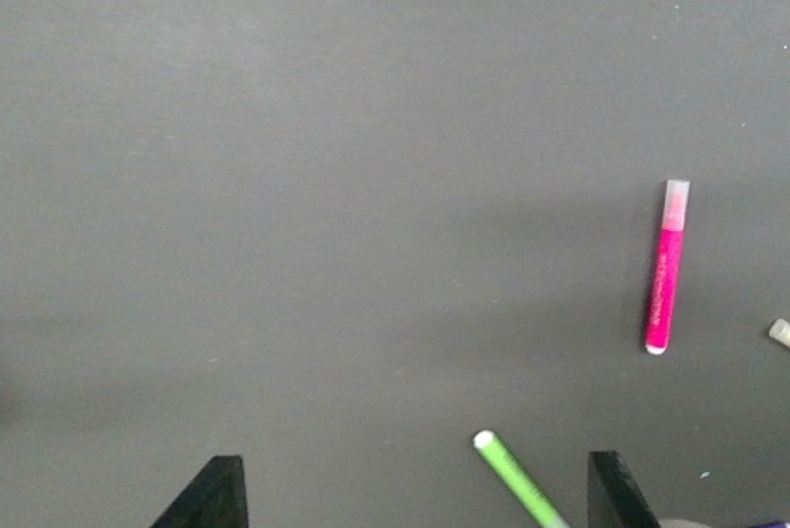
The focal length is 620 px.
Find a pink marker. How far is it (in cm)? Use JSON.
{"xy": [665, 267], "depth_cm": 45.7}
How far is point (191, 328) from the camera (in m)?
0.454
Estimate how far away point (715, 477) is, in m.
0.518
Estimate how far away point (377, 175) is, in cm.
43.2
